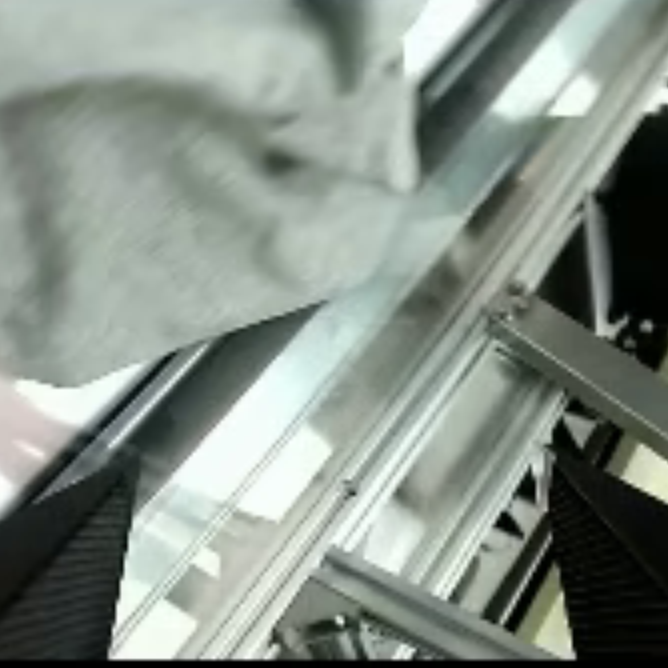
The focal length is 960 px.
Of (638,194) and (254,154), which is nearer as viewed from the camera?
(254,154)

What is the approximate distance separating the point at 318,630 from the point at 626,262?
1.118ft

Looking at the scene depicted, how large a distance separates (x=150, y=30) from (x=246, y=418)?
0.209 m

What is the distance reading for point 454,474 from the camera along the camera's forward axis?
0.572 m

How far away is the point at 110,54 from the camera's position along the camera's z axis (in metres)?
0.213

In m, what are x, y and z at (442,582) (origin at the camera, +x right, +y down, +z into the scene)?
(0.064, 0.147, 0.568)

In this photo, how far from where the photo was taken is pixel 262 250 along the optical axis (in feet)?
0.989

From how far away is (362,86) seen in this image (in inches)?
10.18

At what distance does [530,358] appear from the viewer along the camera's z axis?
0.516 m

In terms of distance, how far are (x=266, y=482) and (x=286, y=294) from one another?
13.2cm

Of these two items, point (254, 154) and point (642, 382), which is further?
point (642, 382)

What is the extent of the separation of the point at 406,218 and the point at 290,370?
0.334ft

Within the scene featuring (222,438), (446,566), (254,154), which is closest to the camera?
(254,154)

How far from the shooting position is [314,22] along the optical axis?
9.46 inches

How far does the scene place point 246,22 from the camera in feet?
0.756

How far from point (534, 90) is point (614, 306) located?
0.204m

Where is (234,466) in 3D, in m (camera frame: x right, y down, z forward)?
(-0.042, 0.055, 0.400)

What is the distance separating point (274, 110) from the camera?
252mm

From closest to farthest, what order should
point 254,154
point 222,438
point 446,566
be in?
1. point 254,154
2. point 222,438
3. point 446,566

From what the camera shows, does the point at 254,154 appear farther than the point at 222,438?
No

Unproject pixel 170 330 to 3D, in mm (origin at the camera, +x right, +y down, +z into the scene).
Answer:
(-51, -1, 300)

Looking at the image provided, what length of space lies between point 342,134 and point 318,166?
0.016 meters

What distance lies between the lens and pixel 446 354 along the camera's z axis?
0.518 m
